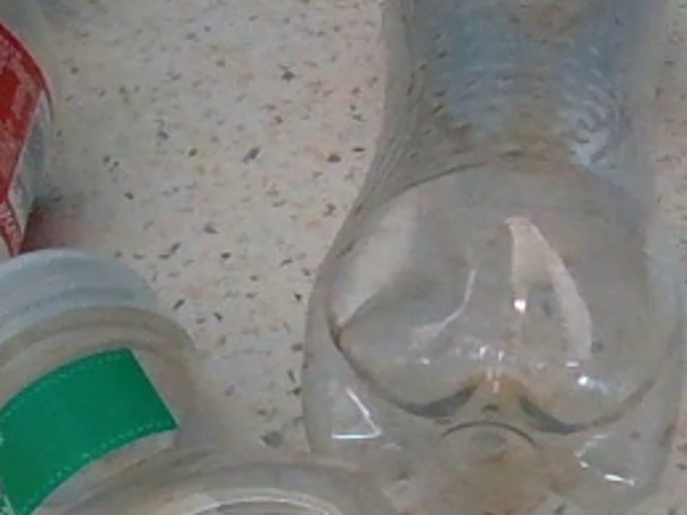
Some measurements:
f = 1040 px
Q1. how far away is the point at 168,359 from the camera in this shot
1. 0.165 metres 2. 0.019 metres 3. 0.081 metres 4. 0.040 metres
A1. 1.

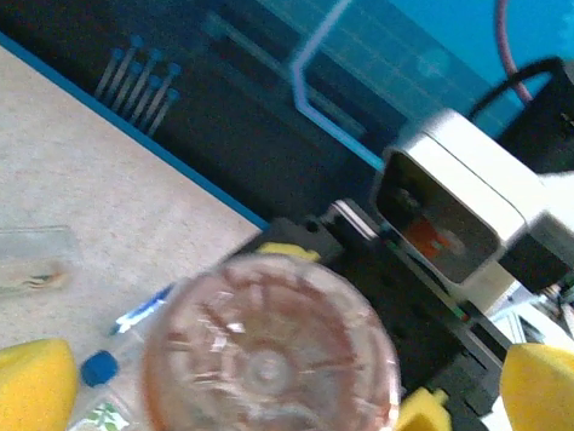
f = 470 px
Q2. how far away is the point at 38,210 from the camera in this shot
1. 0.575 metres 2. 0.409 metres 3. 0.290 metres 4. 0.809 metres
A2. 1.

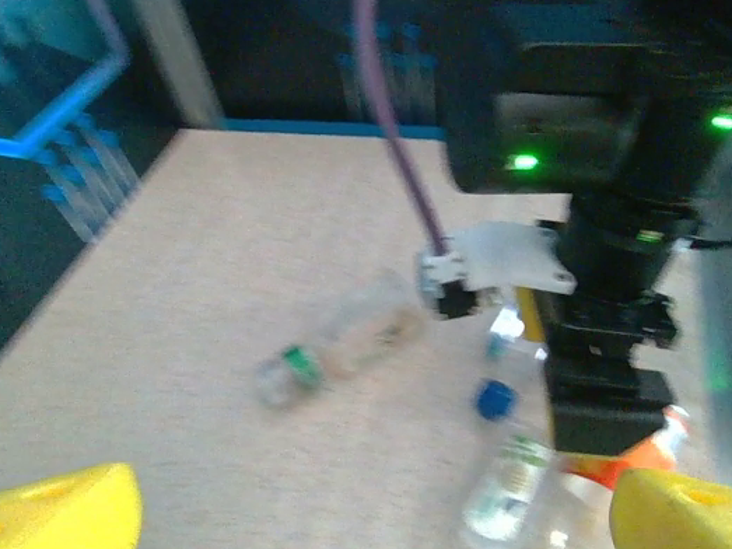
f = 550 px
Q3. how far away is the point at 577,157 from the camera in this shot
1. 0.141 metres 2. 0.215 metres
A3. 2.

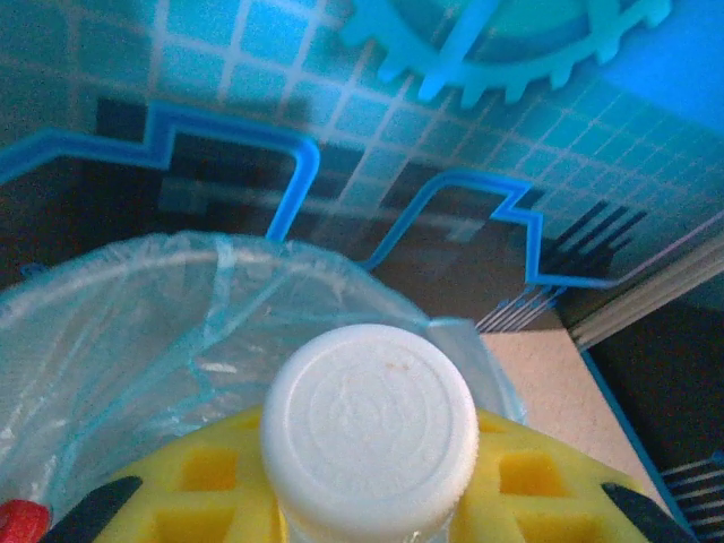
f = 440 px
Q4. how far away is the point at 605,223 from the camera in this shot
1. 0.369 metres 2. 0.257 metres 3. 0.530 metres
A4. 3.

